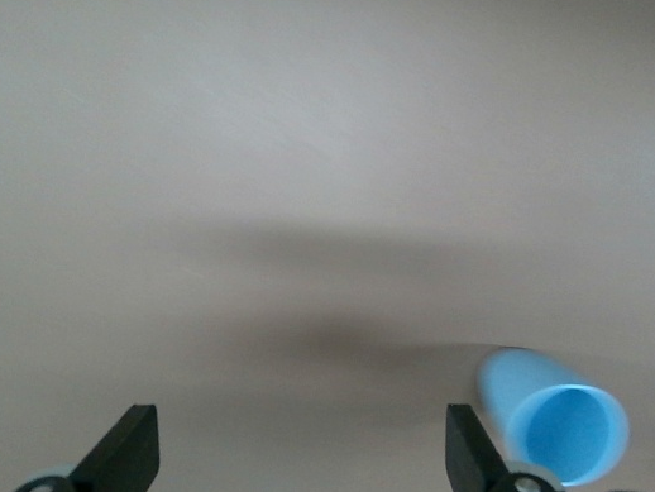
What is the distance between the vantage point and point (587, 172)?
41.3cm

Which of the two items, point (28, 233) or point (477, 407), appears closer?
point (28, 233)

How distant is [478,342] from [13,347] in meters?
0.413

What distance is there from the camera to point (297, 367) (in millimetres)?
443

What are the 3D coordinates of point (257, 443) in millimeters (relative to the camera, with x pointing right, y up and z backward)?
(-65, -181, -457)

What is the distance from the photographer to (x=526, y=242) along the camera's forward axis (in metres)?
0.424

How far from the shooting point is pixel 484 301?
43.5 centimetres

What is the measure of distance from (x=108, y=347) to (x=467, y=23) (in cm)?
41.1

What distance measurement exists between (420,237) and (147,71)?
263mm

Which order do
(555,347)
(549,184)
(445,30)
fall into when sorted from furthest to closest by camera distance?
(555,347) > (549,184) > (445,30)

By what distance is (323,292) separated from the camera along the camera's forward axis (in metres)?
0.430

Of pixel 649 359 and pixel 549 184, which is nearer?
pixel 549 184

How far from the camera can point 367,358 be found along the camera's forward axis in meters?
0.443

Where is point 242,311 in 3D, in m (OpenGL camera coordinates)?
(-0.075, -0.057, -0.432)

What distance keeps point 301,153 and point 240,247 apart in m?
0.095

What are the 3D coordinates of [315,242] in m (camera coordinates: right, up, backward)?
(-0.010, 0.004, -0.421)

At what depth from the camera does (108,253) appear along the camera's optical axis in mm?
420

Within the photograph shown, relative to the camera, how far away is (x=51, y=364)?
438 millimetres

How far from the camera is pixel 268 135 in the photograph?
402 millimetres

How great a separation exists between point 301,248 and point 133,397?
0.205m

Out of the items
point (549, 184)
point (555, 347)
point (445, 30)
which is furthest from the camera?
point (555, 347)

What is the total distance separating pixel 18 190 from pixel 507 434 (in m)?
0.441

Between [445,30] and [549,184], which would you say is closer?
[445,30]
